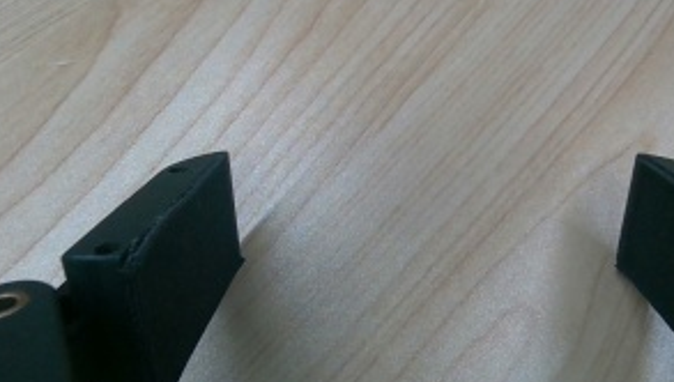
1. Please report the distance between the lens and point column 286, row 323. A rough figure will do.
10 cm
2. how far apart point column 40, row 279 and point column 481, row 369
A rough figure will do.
9 cm
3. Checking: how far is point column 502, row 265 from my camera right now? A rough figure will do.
10 cm
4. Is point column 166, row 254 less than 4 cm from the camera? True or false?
false
